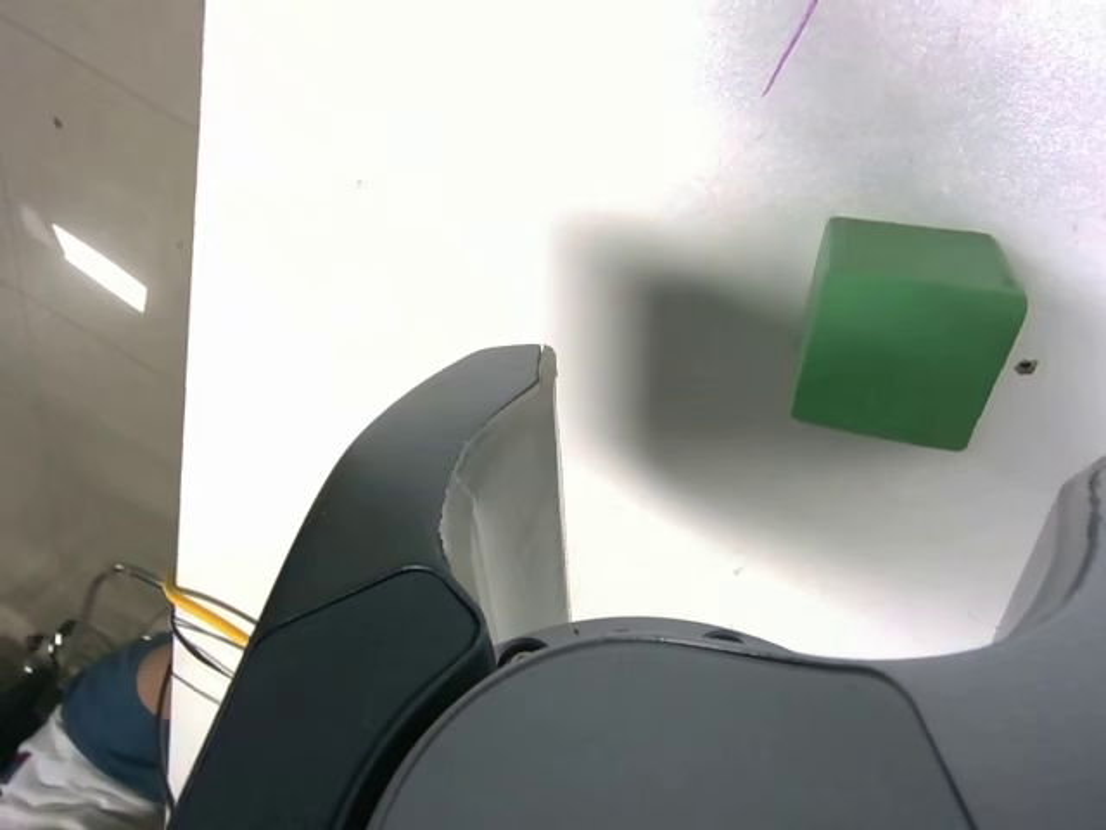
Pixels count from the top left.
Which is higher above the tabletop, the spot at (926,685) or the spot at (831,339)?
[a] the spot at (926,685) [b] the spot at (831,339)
a
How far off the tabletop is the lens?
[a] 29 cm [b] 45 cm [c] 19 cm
c
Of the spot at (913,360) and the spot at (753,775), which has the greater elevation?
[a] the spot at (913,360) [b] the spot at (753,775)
b
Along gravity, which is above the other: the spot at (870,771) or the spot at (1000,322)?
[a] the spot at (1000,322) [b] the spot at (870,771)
b
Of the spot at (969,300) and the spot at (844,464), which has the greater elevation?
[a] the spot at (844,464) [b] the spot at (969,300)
b
